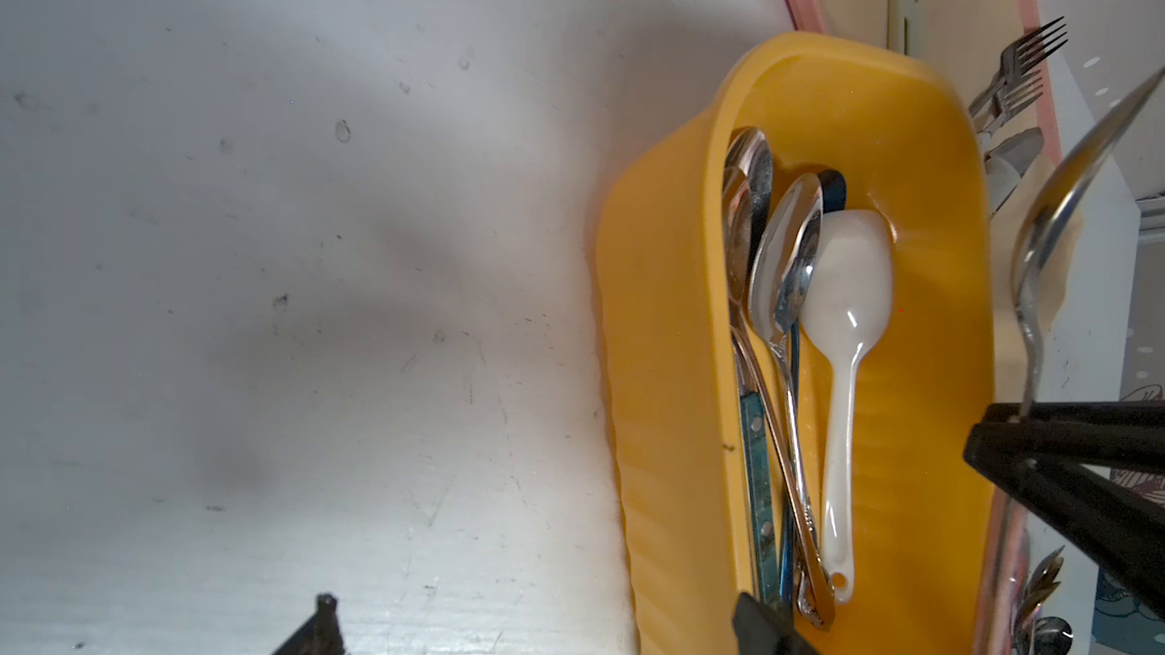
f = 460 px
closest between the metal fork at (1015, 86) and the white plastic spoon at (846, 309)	the white plastic spoon
